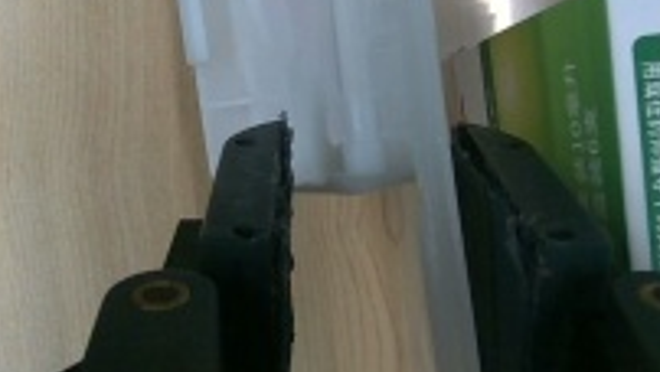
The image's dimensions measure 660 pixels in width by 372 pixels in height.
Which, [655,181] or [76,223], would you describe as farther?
[76,223]

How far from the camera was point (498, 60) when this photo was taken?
0.437ft

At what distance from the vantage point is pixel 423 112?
0.074 metres

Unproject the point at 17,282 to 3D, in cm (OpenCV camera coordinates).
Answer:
(-8.0, 2.5, 18.2)

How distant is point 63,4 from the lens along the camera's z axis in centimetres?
17.5

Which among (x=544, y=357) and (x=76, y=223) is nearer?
(x=544, y=357)

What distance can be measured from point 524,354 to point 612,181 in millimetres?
24

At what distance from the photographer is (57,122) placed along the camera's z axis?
0.178 metres

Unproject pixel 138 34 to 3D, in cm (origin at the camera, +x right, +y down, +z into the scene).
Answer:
(-4.8, -3.9, 17.6)

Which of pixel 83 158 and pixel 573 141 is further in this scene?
pixel 83 158

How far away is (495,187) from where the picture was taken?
0.281ft

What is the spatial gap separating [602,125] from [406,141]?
3.1 centimetres

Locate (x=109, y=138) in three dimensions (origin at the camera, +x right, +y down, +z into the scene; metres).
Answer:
(-0.056, -0.012, 0.178)

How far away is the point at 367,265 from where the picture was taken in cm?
18.3

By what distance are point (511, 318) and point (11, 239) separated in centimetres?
14.3

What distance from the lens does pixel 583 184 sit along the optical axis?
0.082 metres

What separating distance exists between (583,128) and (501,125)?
4.8cm

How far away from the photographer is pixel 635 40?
0.085 metres

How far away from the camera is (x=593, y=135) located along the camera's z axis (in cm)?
9.2

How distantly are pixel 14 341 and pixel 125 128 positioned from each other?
6.2cm
